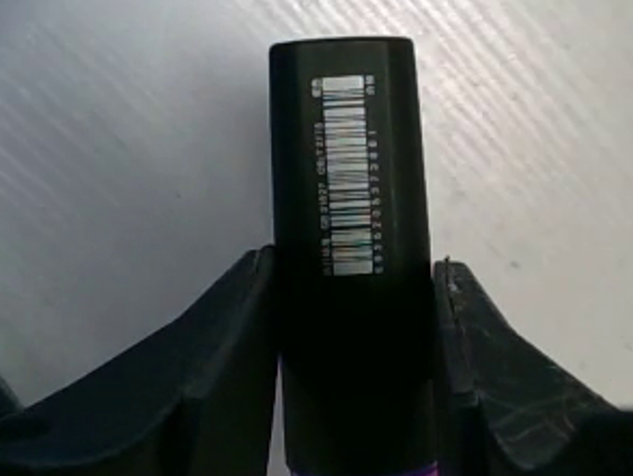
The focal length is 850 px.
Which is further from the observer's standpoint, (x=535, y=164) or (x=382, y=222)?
(x=535, y=164)

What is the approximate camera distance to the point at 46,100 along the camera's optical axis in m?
0.205

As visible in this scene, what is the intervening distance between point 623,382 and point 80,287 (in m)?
0.146

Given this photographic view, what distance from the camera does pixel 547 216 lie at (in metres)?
0.220

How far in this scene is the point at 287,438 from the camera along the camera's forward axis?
0.491 feet

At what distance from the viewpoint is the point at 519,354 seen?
97mm

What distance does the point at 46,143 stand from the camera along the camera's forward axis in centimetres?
20.7

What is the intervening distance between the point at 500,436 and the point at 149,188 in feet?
0.500

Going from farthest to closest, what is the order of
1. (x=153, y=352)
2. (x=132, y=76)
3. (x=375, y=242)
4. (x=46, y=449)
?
(x=132, y=76) > (x=375, y=242) > (x=153, y=352) > (x=46, y=449)

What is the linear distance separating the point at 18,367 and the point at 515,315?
0.127 metres

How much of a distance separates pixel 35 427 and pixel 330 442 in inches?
2.87

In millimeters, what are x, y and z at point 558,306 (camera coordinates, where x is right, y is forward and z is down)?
(65, 225, 19)

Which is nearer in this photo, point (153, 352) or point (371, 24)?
point (153, 352)

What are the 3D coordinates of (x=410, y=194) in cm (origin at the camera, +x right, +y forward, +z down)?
(1.6, 14.3, -0.7)

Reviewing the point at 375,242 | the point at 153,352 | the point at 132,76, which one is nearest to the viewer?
the point at 153,352

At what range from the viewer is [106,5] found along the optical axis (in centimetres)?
20.1

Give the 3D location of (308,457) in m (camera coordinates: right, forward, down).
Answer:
(-0.001, 0.146, 0.037)

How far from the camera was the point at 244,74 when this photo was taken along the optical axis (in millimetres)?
207

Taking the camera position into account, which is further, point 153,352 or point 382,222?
point 382,222

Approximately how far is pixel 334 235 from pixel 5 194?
10.3cm

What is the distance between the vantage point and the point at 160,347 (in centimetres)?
10.3

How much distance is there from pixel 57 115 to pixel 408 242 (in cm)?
10.4

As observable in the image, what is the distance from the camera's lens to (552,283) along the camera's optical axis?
22.4cm
